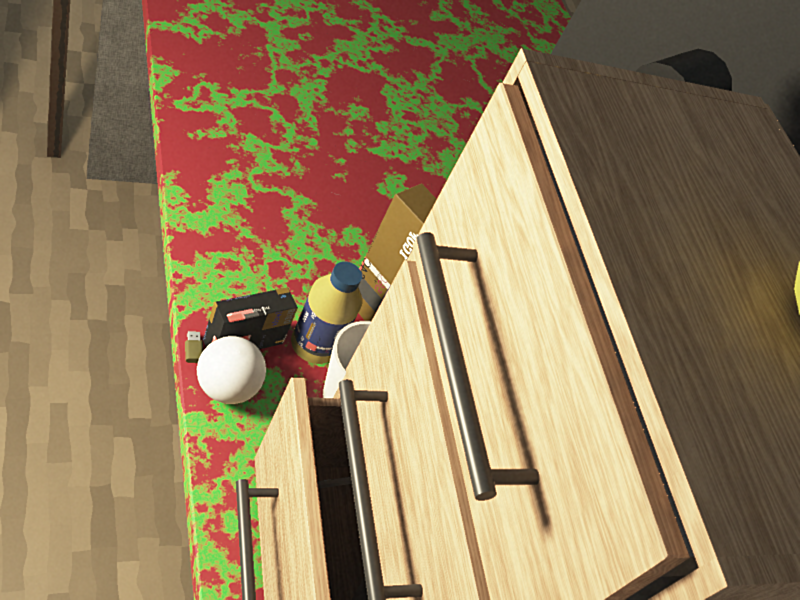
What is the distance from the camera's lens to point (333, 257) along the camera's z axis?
1035 mm

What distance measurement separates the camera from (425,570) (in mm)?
541

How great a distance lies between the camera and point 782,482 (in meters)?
0.360

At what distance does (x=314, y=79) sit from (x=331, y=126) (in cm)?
9.6

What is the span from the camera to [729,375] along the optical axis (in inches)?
15.31

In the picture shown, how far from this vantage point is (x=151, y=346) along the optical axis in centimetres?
197.6

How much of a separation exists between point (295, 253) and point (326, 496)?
0.315m

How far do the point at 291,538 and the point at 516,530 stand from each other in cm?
28.9

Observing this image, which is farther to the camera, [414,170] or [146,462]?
[146,462]

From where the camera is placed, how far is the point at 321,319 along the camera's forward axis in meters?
0.876

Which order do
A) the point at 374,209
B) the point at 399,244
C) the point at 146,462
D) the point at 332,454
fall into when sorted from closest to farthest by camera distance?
the point at 332,454 → the point at 399,244 → the point at 374,209 → the point at 146,462

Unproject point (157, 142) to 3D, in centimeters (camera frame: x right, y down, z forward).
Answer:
(-29.9, -19.4, 106.0)

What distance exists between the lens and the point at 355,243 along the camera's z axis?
1061 millimetres

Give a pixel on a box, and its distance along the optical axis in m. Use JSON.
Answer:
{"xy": [253, 318], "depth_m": 0.859}

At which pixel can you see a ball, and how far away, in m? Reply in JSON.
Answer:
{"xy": [231, 370], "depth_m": 0.819}

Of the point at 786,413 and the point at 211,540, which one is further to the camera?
the point at 211,540

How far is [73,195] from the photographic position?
2162mm

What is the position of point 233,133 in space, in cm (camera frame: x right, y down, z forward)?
(-21.4, -21.4, 110.6)

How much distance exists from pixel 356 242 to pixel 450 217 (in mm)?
525
